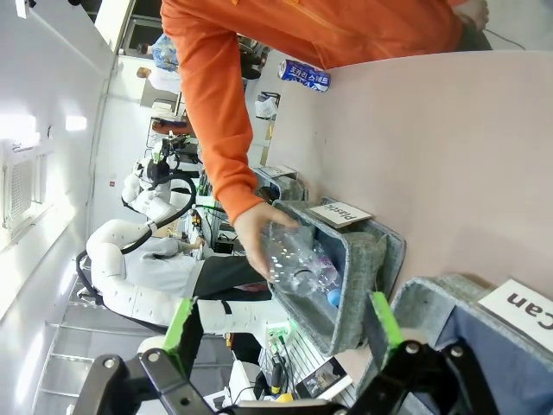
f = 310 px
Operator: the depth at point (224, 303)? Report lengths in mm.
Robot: 1016 mm
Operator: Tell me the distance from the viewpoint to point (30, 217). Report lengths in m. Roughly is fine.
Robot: 2.59 m
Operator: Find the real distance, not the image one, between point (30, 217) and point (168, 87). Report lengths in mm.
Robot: 2802 mm
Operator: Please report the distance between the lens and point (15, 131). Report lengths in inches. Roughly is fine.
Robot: 81 in
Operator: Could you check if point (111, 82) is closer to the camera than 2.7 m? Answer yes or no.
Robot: no
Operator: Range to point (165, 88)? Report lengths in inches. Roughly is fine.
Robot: 171 in
